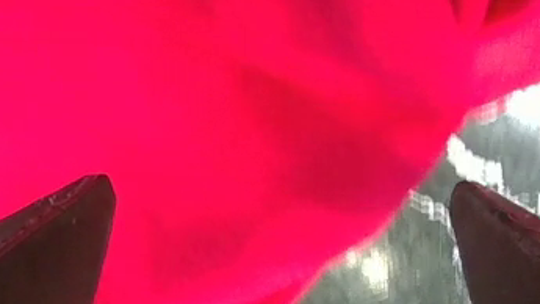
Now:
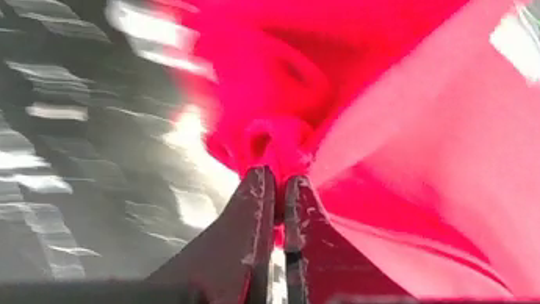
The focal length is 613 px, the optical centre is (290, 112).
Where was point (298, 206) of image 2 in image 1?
on the gripper
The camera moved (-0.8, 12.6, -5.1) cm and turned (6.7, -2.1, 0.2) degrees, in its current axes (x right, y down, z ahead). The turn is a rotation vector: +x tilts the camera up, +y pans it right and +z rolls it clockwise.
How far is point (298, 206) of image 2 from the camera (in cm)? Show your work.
In image 1: it moves with the camera, so can't triangulate
Estimated depth ≈ 11.7 cm
